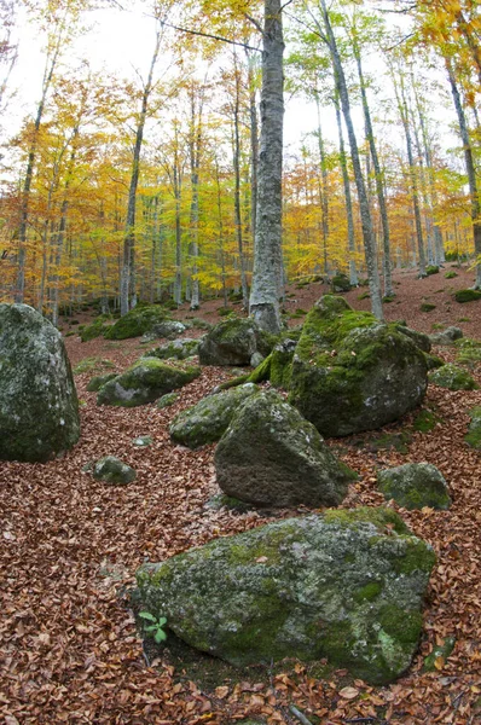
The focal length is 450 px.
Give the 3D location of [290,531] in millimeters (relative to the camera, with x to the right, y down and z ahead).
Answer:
(419, 1410, 3723)

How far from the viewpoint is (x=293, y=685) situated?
2.94 meters

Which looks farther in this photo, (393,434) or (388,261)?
(388,261)

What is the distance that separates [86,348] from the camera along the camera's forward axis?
18172mm

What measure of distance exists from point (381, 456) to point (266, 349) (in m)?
3.97

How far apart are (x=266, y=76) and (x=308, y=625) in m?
9.76

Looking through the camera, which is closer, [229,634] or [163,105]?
[229,634]

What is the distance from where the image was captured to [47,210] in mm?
15234

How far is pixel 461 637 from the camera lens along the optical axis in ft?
10.1

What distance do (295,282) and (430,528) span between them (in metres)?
28.5

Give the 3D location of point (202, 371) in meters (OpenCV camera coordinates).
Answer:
(-0.80, 0.19, 9.32)

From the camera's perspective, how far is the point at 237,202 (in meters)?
21.1

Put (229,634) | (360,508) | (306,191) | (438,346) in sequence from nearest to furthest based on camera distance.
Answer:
(229,634)
(360,508)
(438,346)
(306,191)

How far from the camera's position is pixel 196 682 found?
309 cm

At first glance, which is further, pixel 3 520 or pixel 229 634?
pixel 3 520

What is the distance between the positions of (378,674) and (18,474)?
4958 mm

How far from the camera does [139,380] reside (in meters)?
9.06

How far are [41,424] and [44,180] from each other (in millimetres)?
13629

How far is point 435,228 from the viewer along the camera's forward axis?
111 ft

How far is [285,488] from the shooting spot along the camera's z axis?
4.80 metres

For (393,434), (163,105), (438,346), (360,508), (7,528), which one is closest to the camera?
(360,508)

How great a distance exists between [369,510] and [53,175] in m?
16.2

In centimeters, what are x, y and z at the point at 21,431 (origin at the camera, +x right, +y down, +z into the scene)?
(-314, 99, 637)
